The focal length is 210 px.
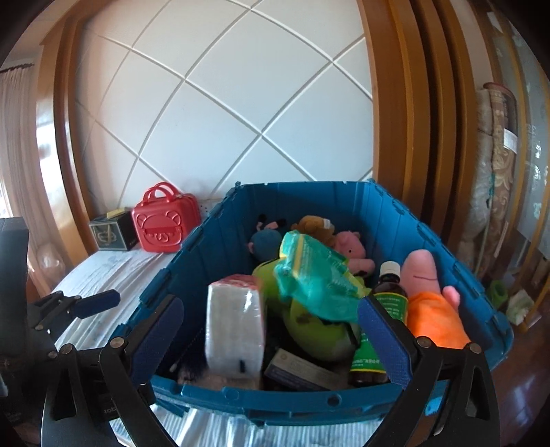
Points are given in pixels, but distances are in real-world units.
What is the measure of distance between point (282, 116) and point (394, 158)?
434 mm

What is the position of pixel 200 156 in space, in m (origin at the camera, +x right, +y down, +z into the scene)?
(-0.301, -0.277, 0.802)

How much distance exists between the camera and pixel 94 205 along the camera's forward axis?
35.52 inches

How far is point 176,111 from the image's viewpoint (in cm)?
72.0

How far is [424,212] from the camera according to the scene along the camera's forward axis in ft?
2.28

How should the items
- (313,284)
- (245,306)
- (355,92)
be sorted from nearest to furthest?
(245,306) < (313,284) < (355,92)

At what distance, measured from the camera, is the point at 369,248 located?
1.727ft

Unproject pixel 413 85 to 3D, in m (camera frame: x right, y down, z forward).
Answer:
(0.460, -0.467, 0.482)

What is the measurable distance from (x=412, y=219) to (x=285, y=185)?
35.9 cm

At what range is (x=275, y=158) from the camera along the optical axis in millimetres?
791

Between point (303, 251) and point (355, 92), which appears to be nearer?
point (303, 251)

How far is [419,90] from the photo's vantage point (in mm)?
485

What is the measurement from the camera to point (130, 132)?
2.477 ft

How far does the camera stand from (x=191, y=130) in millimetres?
755

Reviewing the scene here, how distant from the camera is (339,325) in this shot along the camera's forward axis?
0.18m

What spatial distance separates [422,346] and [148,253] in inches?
39.37

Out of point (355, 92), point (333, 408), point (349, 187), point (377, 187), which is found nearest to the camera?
point (333, 408)

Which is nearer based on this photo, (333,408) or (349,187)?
(333,408)

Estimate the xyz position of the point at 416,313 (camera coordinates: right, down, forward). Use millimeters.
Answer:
(148, 91, 170)

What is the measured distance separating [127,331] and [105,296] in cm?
4.0

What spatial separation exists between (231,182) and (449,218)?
37.20 inches

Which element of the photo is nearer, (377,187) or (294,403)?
(294,403)

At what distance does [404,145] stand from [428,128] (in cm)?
11.7
